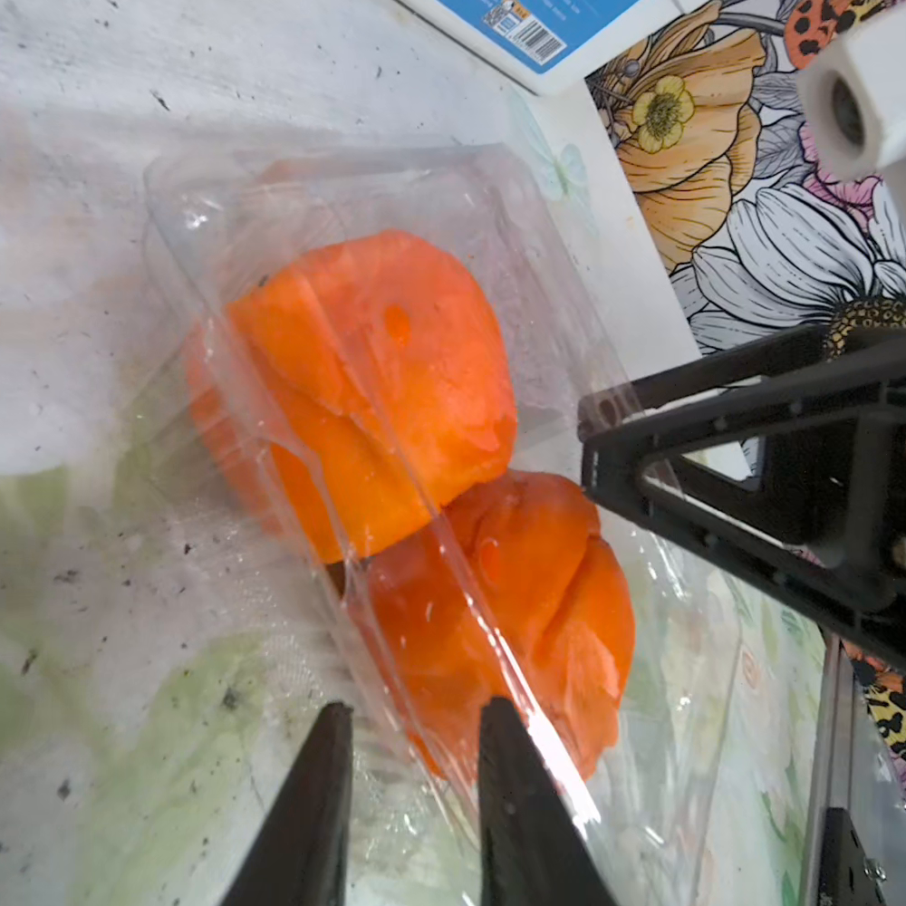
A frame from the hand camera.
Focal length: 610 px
| shift to point the jaws at the orange fruit at pixel column 371, row 333 | 0.4 in left, then 1.6 in up |
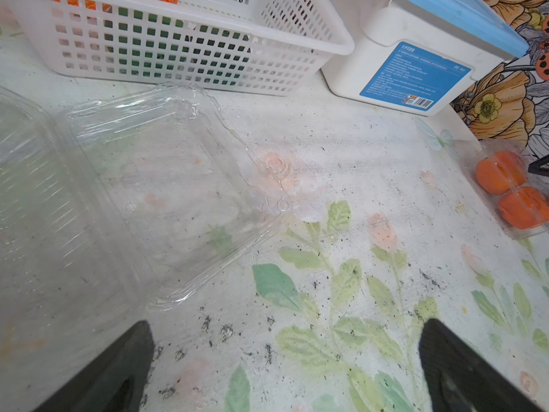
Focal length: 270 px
| shift to point the jaws at the white basket at pixel column 251, row 31 | 1.4 in left, then 3.5 in up |
